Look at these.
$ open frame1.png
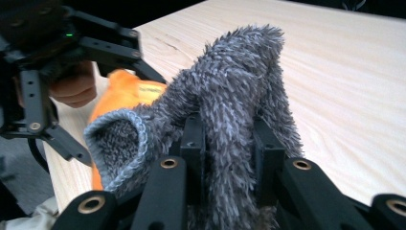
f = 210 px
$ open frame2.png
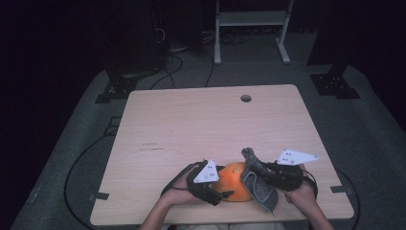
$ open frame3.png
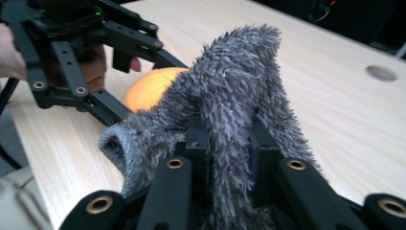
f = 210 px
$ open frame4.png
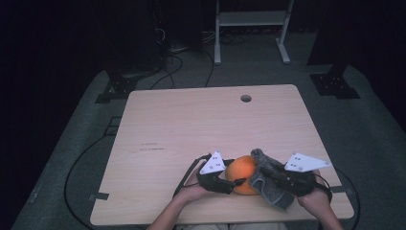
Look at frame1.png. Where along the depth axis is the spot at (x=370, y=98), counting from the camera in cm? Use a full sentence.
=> Relative to the camera, the spot at (x=370, y=98) sits at a depth of 25 centimeters.
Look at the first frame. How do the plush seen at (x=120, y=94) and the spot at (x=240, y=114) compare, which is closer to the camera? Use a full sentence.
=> Between the spot at (x=240, y=114) and the plush seen at (x=120, y=94), the nearer to the camera turns out to be the spot at (x=240, y=114).
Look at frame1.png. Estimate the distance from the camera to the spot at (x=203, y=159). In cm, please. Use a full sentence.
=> The depth of the spot at (x=203, y=159) is 7 centimeters.
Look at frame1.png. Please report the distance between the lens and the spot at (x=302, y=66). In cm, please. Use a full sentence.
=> The range from the camera to the spot at (x=302, y=66) is 32 centimeters.
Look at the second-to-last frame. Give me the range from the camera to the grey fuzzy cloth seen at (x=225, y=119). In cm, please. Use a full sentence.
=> The distance from the camera to the grey fuzzy cloth seen at (x=225, y=119) is 8 centimeters.
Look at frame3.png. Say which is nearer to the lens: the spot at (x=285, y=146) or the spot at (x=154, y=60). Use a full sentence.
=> Weighing the spot at (x=285, y=146) against the spot at (x=154, y=60) for camera distance, the nearer is the spot at (x=285, y=146).
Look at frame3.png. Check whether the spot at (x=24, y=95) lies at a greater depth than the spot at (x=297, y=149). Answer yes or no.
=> yes
